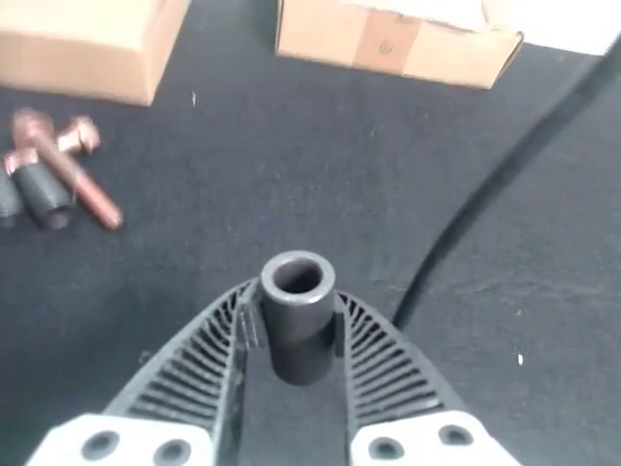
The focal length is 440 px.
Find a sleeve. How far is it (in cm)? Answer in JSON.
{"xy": [296, 325], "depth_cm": 11.4}
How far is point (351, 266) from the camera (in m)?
0.23
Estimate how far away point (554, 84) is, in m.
0.40
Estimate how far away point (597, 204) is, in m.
0.31
